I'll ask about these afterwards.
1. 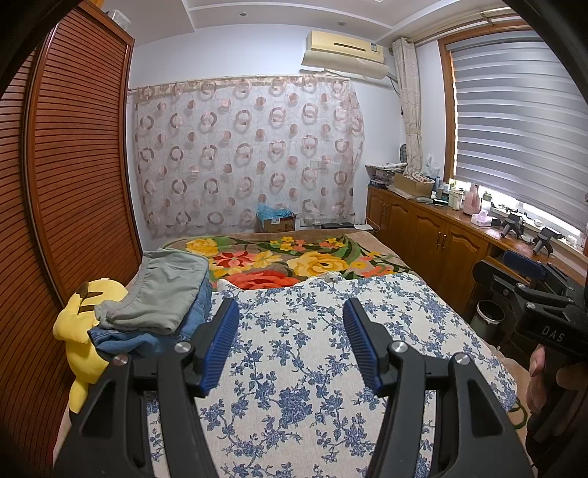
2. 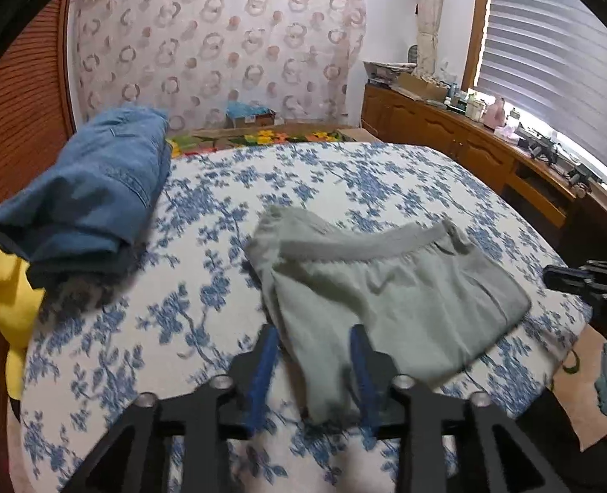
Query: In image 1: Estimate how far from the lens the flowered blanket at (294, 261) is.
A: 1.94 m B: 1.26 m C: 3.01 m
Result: B
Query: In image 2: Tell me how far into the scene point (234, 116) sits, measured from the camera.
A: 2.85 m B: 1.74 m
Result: B
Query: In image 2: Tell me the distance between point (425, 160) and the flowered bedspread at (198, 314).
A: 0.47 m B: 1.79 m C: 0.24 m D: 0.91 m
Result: A
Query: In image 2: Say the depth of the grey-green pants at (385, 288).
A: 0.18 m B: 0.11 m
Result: A
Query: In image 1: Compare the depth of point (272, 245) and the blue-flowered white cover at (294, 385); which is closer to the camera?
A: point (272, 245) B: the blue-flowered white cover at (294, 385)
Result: B
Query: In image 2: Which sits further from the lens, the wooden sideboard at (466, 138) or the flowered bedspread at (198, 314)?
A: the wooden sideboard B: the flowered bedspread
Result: A
